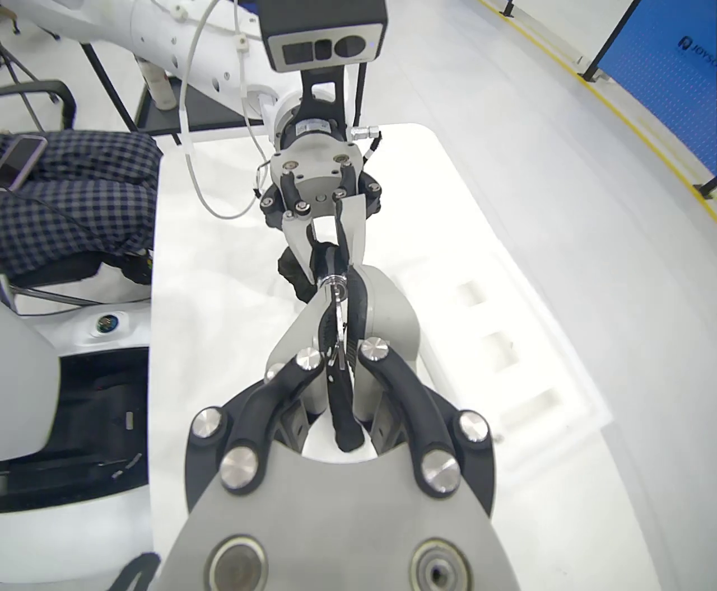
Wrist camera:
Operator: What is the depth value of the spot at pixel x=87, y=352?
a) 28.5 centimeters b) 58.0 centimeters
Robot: b
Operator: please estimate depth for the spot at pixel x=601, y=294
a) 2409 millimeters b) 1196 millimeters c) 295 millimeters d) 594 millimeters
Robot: b
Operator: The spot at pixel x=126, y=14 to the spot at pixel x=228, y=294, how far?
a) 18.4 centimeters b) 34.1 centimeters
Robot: b
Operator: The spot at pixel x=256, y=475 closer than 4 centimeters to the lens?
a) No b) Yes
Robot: a
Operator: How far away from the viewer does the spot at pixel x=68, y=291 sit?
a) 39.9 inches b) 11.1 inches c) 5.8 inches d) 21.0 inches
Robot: a
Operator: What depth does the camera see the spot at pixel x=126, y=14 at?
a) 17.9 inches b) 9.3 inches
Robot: b
